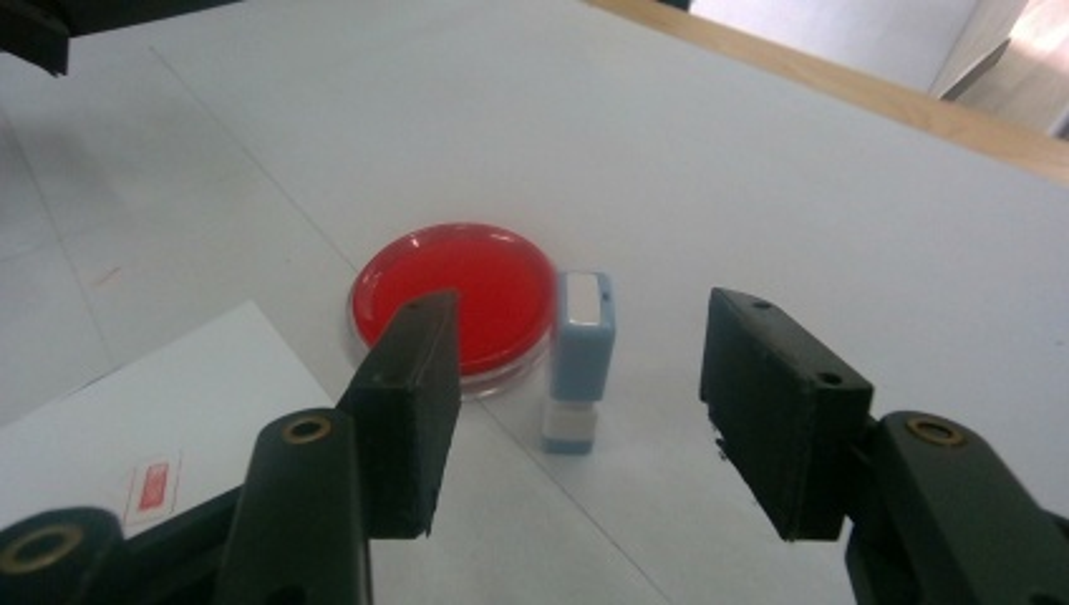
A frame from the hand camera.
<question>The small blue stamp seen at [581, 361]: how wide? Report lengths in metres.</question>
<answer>0.015m.</answer>
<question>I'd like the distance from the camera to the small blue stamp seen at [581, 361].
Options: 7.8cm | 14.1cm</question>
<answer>14.1cm</answer>
